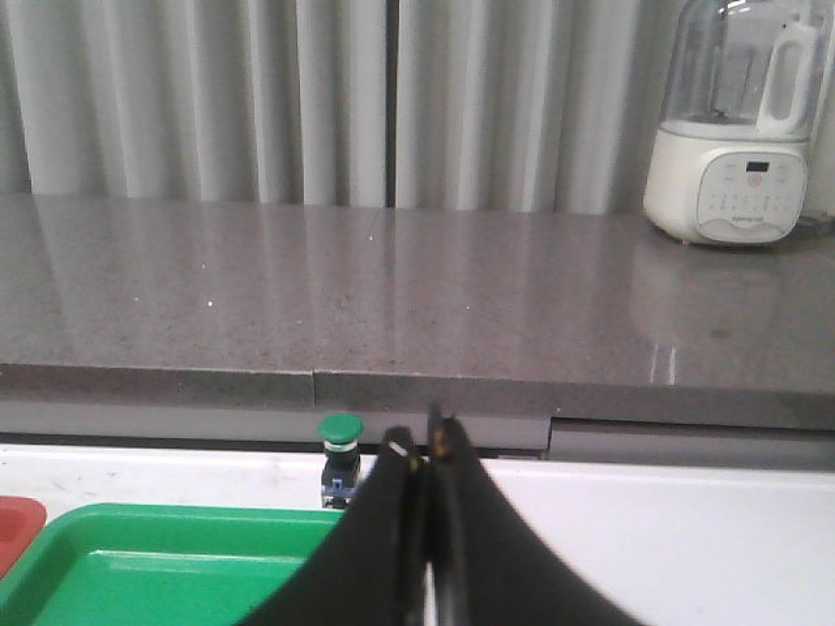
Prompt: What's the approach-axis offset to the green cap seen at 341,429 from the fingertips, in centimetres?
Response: The green cap seen at 341,429: 36.8 cm.

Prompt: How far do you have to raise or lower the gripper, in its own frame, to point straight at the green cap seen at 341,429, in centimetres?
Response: Shift 22.2 cm down.

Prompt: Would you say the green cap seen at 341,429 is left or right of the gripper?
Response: I'd say left.

